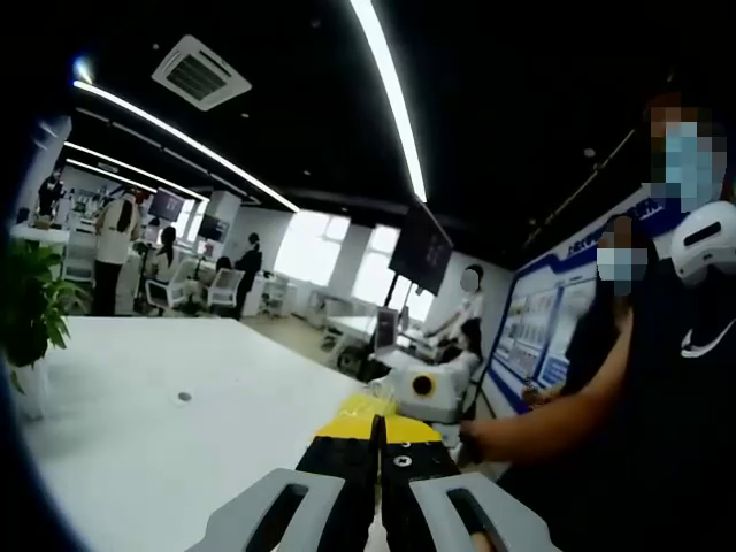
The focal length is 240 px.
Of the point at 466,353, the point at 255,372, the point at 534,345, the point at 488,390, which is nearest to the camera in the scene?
the point at 255,372

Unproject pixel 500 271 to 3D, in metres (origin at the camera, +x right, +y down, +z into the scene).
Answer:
(2.327, -0.503, 4.284)

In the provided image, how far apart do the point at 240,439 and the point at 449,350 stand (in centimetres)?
198.6

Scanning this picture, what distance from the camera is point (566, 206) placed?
198.3 centimetres

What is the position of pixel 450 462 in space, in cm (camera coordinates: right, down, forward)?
(2.3, 5.4, 6.4)

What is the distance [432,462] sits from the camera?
0.216 ft

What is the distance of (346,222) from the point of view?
5.23m

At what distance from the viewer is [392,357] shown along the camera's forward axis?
122.3 cm

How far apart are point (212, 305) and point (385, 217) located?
351.0 cm

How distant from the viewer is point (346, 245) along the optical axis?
16.887ft

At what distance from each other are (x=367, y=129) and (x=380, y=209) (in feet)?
6.71

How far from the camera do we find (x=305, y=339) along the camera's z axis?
383.3 centimetres

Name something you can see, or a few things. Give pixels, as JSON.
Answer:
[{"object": "table", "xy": [148, 438]}, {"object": "plant", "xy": [29, 305]}]

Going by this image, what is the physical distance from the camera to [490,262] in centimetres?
437.1

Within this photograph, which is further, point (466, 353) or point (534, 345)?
point (534, 345)

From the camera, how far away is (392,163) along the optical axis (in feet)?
9.47

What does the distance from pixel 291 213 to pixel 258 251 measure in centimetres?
259.3

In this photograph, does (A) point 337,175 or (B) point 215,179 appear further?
(B) point 215,179
